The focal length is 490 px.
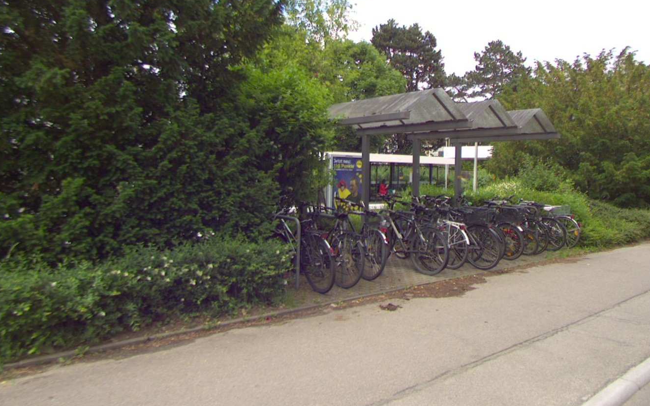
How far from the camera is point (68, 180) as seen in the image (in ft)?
13.8

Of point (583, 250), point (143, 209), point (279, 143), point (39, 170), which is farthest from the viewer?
point (583, 250)

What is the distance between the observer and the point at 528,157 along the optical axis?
12.9m

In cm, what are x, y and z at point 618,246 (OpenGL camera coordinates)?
(662, -93, -1117)

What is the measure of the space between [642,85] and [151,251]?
49.2 feet

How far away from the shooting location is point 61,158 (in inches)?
176

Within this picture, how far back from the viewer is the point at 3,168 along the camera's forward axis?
169 inches

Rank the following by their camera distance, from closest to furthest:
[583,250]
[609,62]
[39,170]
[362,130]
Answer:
[39,170], [362,130], [583,250], [609,62]

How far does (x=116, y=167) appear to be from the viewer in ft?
15.3

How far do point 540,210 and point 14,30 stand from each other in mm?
9613

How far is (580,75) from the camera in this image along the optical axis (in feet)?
49.5

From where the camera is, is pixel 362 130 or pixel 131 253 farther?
pixel 362 130

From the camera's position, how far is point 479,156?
20.5 meters

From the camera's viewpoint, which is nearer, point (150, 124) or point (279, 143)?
point (150, 124)

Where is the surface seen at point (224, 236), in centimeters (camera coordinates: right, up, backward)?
(-111, -35, -534)

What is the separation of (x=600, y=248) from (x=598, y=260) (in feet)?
5.74

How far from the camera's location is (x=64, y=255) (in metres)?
4.41

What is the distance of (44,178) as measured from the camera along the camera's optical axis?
4.86 m

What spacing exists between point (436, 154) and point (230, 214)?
25883 millimetres

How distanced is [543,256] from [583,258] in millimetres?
775

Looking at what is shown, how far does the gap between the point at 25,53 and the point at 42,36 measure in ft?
1.55

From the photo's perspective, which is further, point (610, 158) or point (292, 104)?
point (610, 158)

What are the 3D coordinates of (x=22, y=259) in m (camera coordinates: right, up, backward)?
(-2.60, -0.47, -4.20)
